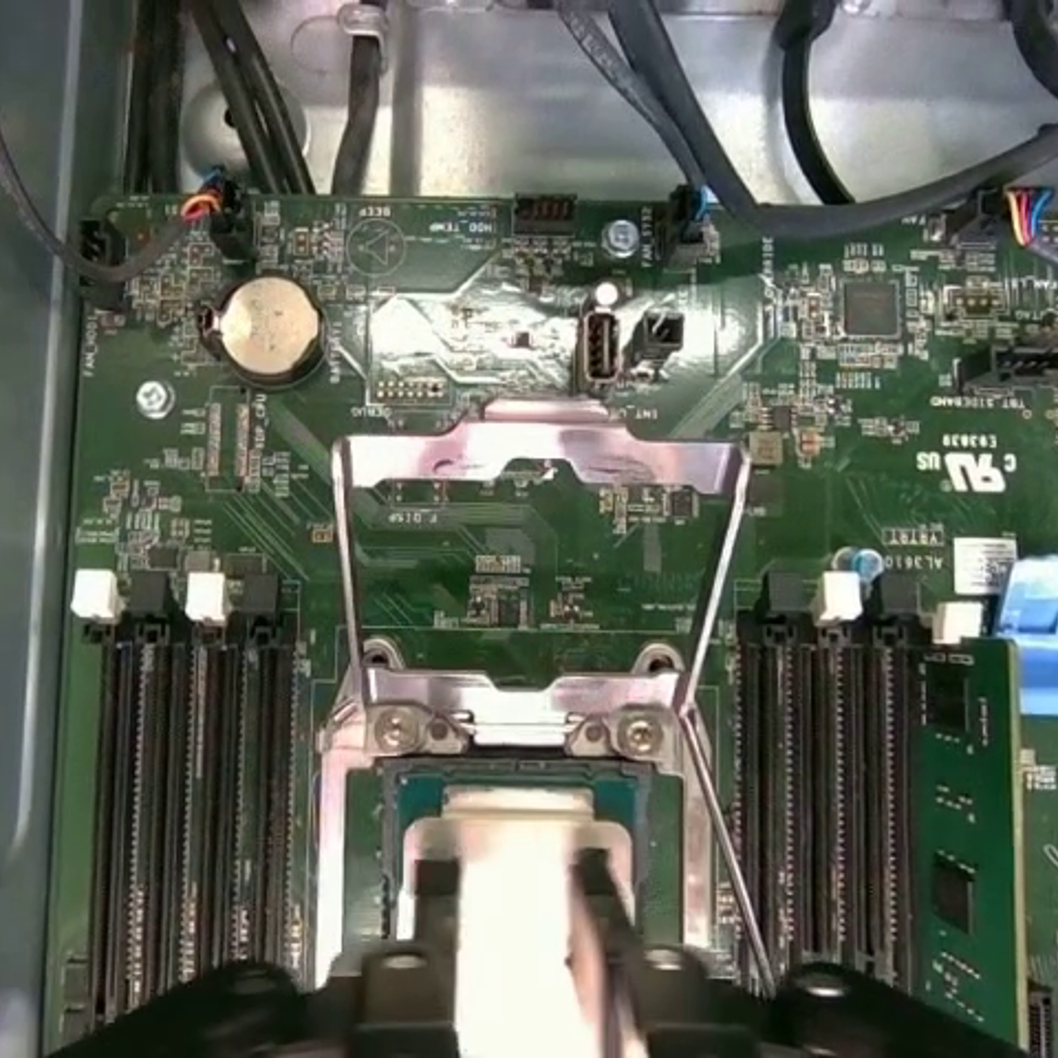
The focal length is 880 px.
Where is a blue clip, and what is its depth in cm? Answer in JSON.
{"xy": [1043, 618], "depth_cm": 17.0}
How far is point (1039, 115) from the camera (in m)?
0.20
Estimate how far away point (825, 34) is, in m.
0.20
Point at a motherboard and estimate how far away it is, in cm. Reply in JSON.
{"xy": [547, 508], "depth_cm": 17.6}
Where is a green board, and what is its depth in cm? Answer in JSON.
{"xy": [823, 351], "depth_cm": 17.9}
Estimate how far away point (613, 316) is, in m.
0.17
